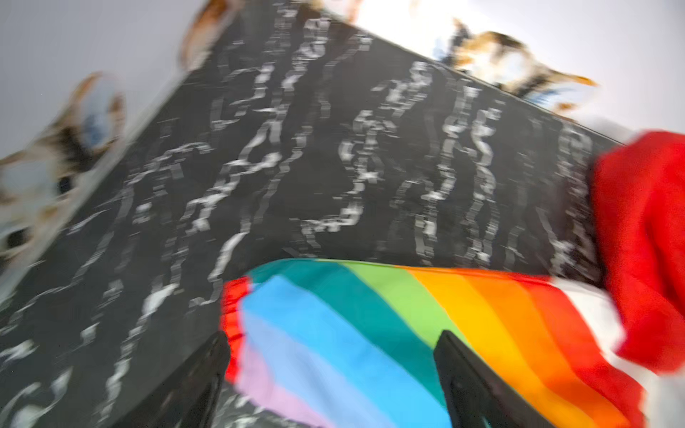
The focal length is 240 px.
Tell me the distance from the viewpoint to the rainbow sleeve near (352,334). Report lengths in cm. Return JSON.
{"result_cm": 20.6}
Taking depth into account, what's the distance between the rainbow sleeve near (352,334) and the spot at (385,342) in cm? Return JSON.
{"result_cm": 3.1}
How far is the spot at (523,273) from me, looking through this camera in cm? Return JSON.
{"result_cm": 26.8}
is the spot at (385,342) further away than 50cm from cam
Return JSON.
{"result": false}
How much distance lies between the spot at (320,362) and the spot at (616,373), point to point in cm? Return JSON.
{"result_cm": 28.6}
